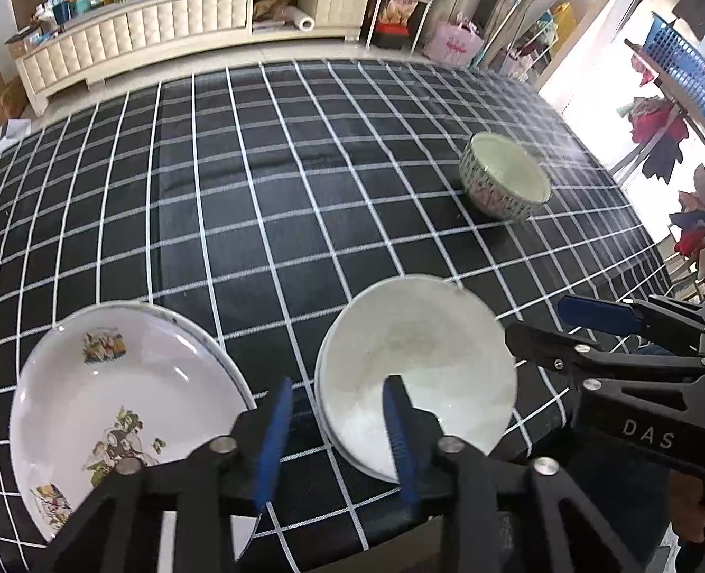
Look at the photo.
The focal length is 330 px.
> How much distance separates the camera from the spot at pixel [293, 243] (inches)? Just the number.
9.8
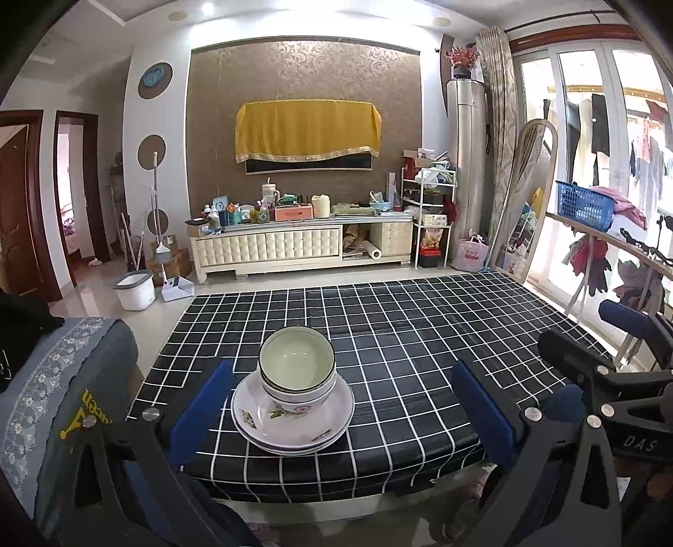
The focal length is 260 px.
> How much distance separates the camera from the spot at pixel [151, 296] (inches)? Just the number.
54.5
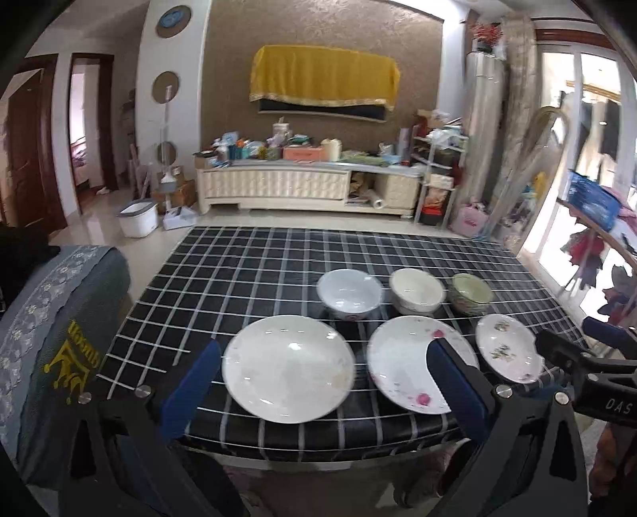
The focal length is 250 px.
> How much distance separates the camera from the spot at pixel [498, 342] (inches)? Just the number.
14.3
